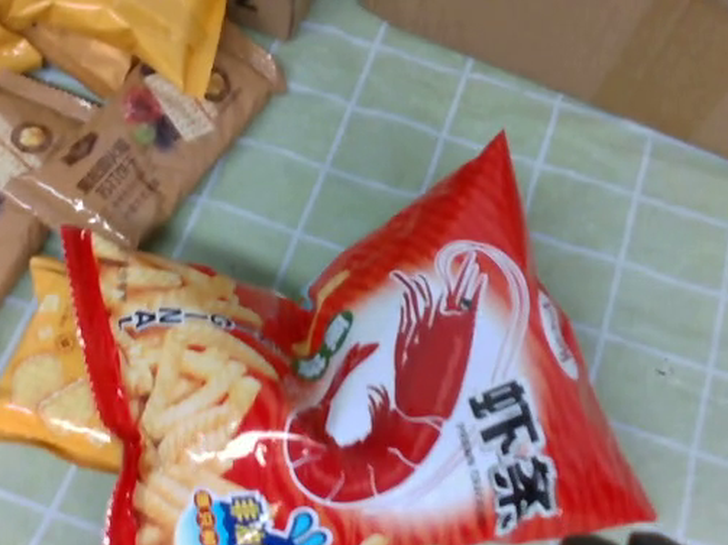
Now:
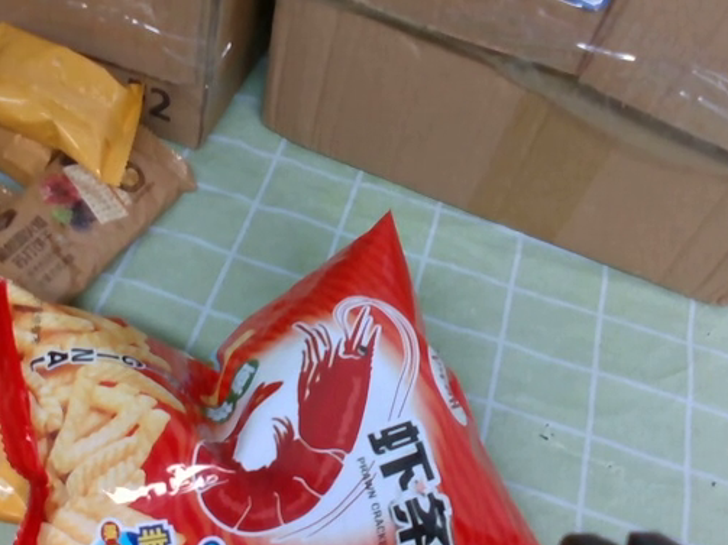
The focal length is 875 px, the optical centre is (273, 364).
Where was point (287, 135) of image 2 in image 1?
[388, 17]
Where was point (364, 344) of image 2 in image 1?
[468, 298]
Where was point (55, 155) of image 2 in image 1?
[135, 63]
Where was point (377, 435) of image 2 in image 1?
[478, 399]
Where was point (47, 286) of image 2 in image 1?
[132, 218]
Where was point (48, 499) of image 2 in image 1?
[142, 457]
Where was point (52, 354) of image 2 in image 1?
[140, 314]
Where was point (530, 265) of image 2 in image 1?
[659, 169]
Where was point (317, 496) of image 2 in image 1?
[413, 466]
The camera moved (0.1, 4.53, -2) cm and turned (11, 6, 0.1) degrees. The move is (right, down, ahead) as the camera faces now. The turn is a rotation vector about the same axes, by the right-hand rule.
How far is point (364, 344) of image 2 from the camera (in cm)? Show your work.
Match in image 1: (468, 298)
Lens distortion: small
Corrected for the turn = (468, 298) rotated by (-11, -6, -0.1) degrees = (374, 466)
Parallax in y = 466 - 344 = 122 px
Pixels from centre = 466 - 364 = 102 px
Depth = (focal length * move down - pixels from centre * move ahead) / parallax = (875 * 4.53 - 102 * (-2)) / 122 = (3963.75 - (-204)) / 122 = 4167.75 / 122 = 34.2 cm
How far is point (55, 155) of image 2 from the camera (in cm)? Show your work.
Match in image 1: (135, 63)
Lens distortion: small
Corrected for the turn = (135, 63) rotated by (-11, -6, -0.1) degrees = (47, 237)
Parallax in y = 237 - 155 = 82 px
Pixels from centre = 237 - 364 = -127 px
Depth = (focal length * move down - pixels from centre * move ahead) / parallax = (875 * 4.53 - (-127) * (-2)) / 82 = (3963.75 - 254) / 82 = 3709.75 / 82 = 45.2 cm
